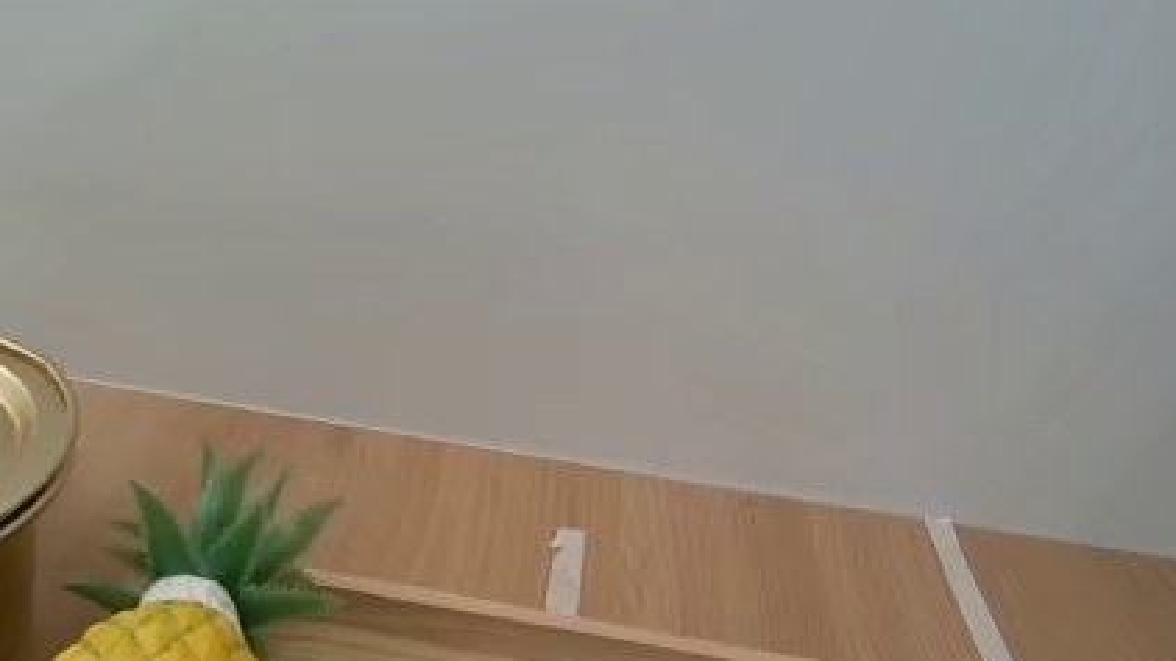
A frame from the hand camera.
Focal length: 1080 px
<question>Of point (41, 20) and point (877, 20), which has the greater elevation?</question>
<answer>point (877, 20)</answer>
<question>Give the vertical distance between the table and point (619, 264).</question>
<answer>97 millimetres</answer>
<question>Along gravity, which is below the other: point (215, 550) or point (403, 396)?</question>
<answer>point (403, 396)</answer>
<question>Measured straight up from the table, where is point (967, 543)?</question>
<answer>0 millimetres</answer>
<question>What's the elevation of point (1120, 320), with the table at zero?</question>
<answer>106 millimetres</answer>
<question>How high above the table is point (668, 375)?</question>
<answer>50 millimetres</answer>
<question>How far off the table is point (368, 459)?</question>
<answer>0 millimetres</answer>
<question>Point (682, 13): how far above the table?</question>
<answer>199 millimetres</answer>
